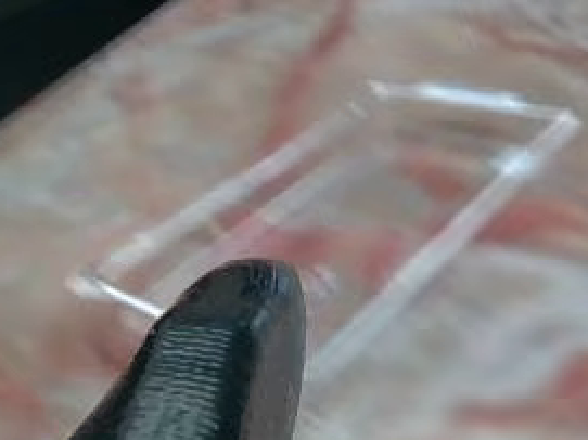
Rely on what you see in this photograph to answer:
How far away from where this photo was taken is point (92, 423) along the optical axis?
0.07 metres

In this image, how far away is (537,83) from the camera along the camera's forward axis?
17.18 inches

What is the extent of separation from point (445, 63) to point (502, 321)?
0.776 feet

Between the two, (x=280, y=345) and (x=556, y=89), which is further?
(x=556, y=89)

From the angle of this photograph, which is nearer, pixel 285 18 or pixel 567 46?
pixel 567 46

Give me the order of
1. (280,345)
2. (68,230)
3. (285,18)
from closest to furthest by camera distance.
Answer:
(280,345) < (68,230) < (285,18)

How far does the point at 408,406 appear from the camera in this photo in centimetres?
24.8

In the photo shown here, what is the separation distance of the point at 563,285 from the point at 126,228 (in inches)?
6.93

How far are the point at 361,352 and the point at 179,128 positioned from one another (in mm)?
213

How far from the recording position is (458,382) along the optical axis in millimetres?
254

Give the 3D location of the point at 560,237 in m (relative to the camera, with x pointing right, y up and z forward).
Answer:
(0.097, -0.006, 0.311)

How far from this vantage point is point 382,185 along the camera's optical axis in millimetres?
365

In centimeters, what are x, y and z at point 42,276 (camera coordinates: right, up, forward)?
(-9.3, -2.1, 34.3)

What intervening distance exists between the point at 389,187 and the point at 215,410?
0.30 metres

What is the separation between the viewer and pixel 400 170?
0.38 m

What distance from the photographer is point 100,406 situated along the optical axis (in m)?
0.07

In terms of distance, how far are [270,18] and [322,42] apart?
71mm

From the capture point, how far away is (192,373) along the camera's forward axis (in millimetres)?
70

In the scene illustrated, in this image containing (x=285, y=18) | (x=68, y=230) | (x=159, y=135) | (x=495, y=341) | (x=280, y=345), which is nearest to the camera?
(x=280, y=345)

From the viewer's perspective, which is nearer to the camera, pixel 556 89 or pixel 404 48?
pixel 556 89

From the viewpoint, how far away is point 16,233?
0.38 m

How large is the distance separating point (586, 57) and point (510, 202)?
16.4 cm

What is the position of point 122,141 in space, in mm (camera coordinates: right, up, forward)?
(-83, 38, 446)
